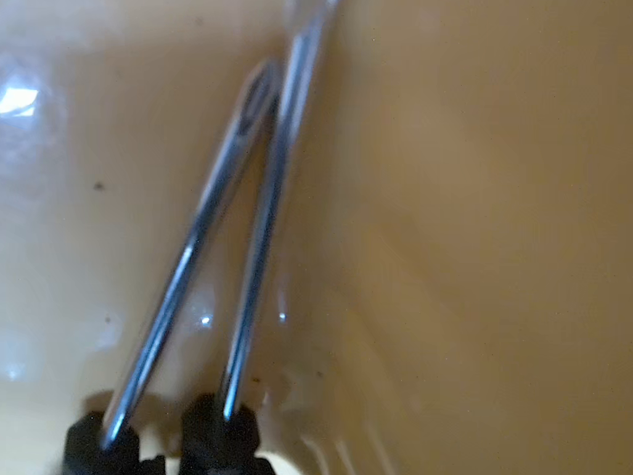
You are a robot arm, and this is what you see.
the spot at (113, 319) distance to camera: 8 cm
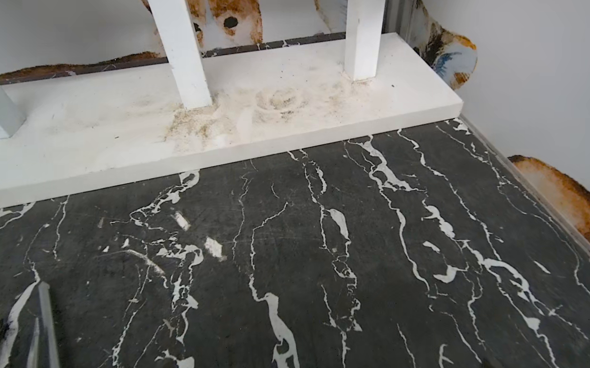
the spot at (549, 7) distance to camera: 25 cm
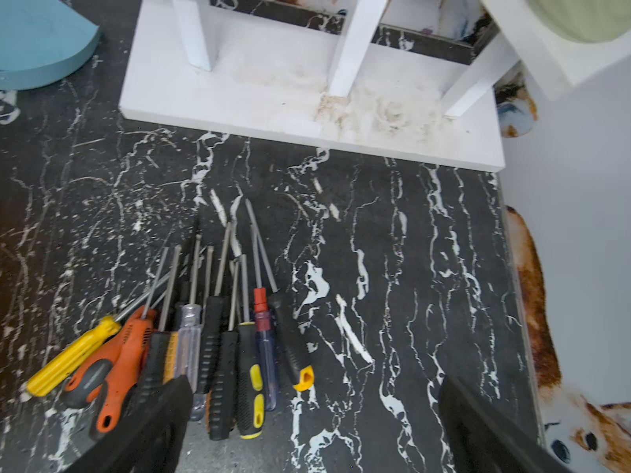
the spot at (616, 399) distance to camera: 28 cm
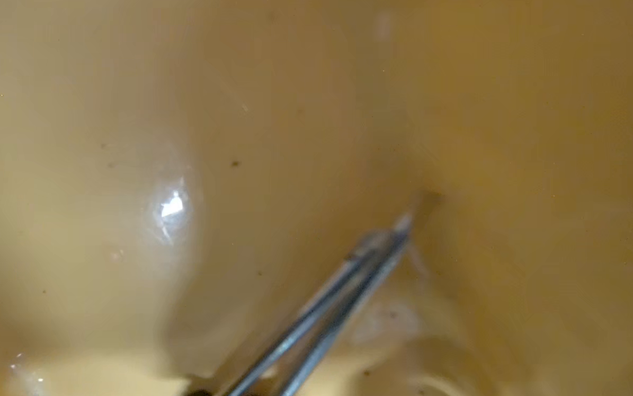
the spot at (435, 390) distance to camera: 11 cm
